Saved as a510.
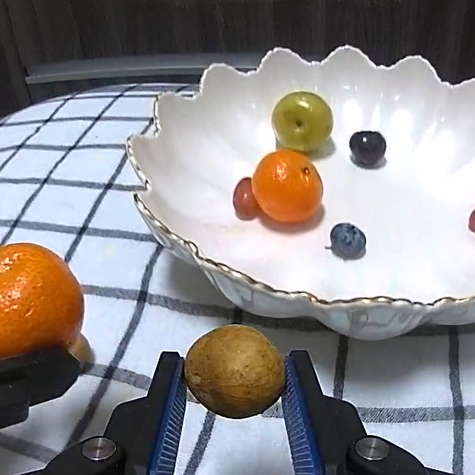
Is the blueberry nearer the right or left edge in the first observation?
Right
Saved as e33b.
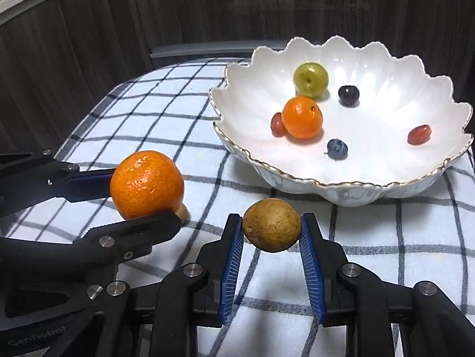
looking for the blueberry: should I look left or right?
Right
